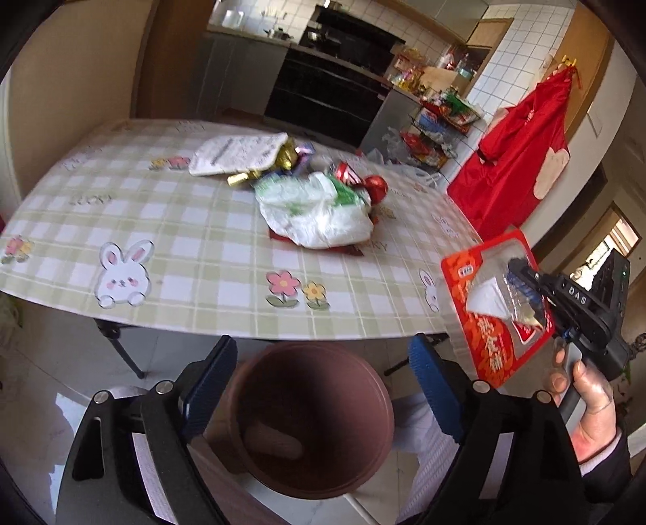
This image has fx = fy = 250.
Is the surface at (253, 192) further back in the scene than the surface at (122, 246)? Format: JSON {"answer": true}
From where the camera is, is the table near (169, 226) the more distant one compared to the brown bin near (315, 420)? Format: JSON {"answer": false}
How much more distant than the red crushed can near (376, 187) is the surface at (313, 57) in cm? No need to be exact. Format: JSON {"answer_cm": 106}
Depth reading at the white printed pouch near (238, 155) in cm? No need to be exact. Format: JSON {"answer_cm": 36}
Tell me if the white plastic bag near (318, 214) is beyond 50 centimetres from the camera. Format: JSON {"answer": false}
What distance separates the surface at (345, 387) from the camera in cm? No need to be exact. Format: JSON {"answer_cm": 43}
Which of these is closer to the viewer: the surface at (263, 212) or the surface at (215, 108)? Format: JSON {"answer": "surface at (263, 212)"}
